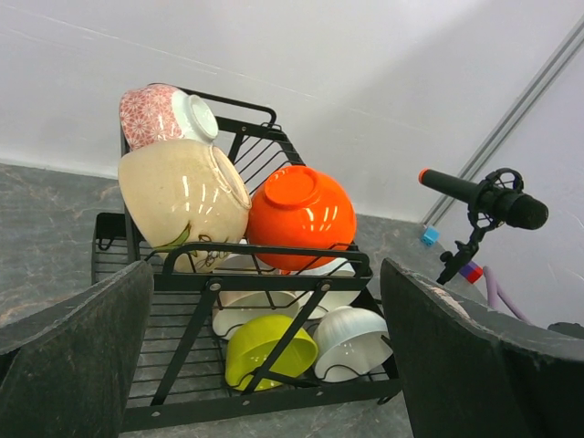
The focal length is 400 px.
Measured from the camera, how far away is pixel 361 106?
81.3 cm

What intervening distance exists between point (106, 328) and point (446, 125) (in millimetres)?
947

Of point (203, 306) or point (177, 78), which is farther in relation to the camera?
point (177, 78)

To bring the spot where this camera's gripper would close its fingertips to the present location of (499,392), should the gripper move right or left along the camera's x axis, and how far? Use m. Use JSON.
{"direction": "right", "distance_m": 0.049}

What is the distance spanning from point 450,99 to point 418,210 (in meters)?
0.32

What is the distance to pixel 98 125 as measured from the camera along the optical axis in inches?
25.87

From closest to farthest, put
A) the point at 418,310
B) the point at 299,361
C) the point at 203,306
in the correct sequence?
the point at 418,310, the point at 203,306, the point at 299,361

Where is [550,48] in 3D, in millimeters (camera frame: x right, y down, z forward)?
(555, -366, 874)

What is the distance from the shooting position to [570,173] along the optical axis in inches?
33.04

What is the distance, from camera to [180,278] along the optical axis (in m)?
0.26

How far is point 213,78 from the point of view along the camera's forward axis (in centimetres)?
67.3

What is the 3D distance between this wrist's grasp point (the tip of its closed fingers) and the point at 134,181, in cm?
16.7

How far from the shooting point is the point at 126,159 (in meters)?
0.29

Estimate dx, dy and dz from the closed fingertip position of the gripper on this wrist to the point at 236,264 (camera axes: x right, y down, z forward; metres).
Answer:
(-0.034, 0.017, 0.163)

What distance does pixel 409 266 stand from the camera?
0.89 m

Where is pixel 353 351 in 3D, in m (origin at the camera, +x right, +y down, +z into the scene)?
(0.086, 0.186, 0.555)

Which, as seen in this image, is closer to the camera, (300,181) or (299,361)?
(300,181)

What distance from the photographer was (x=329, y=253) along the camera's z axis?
304mm

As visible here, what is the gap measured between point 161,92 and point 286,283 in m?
0.22

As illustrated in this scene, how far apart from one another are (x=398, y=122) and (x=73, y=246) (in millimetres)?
682

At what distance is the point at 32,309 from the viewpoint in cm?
45.0

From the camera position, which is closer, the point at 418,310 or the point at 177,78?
the point at 418,310

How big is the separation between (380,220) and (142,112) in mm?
751

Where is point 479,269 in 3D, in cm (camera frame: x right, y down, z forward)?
(44.2, 12.0, 95.4)

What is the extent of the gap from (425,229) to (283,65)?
0.61m

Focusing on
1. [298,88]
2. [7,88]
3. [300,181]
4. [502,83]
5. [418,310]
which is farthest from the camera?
[502,83]

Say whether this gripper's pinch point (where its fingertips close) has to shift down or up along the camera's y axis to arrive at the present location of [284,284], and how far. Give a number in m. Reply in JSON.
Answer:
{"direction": "down", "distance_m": 0.032}
